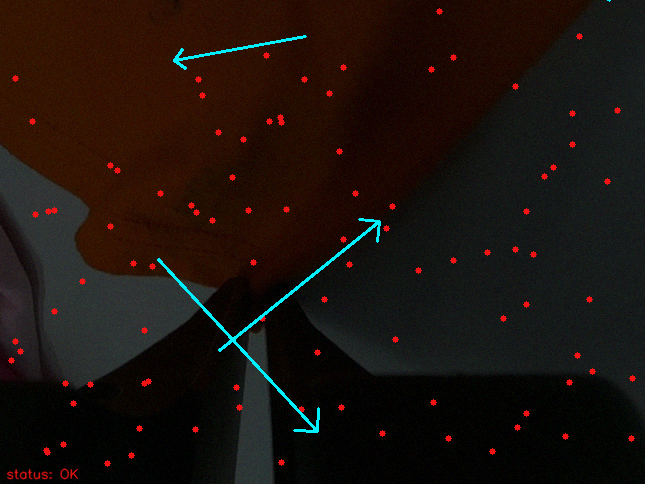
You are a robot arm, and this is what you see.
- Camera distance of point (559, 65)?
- 8.2 cm
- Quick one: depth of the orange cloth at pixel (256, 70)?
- 10.5 cm
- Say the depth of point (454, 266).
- 11.5 cm
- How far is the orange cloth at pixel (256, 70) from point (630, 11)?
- 6.2 cm
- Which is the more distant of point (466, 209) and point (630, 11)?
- point (466, 209)
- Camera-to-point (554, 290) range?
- 10.7 cm
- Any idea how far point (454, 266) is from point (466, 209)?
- 1.5 cm
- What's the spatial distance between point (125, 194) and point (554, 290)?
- 10.3 cm
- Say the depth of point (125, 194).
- 13.8 cm
